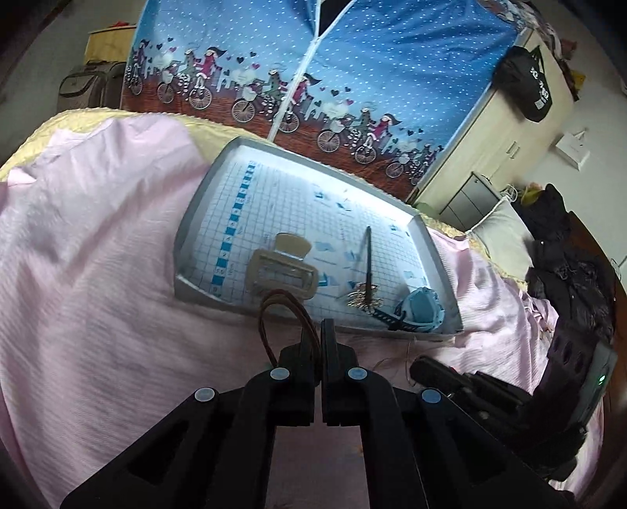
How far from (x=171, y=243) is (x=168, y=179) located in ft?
0.234

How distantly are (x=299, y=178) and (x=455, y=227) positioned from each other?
3.809ft

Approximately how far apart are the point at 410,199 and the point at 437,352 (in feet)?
3.741

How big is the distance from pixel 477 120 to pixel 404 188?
0.578 meters

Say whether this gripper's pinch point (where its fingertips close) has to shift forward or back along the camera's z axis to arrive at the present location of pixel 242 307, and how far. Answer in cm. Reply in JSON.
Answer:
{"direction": "forward", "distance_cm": 4.4}

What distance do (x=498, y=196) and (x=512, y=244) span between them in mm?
344

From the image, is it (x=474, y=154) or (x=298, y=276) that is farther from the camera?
(x=474, y=154)

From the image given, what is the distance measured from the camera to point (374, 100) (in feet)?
2.469

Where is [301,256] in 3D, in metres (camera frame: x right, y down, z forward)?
(-0.012, -0.007, 0.214)

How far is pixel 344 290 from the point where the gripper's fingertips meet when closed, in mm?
134

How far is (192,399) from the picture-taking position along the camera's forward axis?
0.206 ft

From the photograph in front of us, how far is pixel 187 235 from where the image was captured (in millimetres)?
187

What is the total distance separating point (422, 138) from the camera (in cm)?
89.4

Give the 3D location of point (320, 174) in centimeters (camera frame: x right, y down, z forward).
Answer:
(0.8, -14.0, 35.7)

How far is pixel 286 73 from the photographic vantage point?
0.662 meters

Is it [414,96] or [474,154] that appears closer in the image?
[414,96]

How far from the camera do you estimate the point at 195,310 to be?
0.556ft

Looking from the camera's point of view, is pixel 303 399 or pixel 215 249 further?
pixel 215 249

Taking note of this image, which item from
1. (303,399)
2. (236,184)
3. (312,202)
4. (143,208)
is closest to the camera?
(303,399)

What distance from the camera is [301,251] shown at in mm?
212

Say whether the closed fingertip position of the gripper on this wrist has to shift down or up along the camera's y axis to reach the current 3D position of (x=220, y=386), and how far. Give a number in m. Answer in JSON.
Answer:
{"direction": "down", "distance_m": 0.051}

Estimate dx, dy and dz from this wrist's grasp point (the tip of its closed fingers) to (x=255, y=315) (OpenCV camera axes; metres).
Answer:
(-0.048, 0.007, 0.057)

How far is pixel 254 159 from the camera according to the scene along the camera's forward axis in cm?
32.4

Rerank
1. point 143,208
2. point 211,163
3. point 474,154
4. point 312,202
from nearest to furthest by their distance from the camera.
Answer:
1. point 143,208
2. point 211,163
3. point 312,202
4. point 474,154

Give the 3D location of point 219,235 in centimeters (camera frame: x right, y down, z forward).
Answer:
(-9.5, -2.8, 22.5)

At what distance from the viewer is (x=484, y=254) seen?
2.354 feet

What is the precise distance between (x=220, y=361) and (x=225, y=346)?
0.52 inches
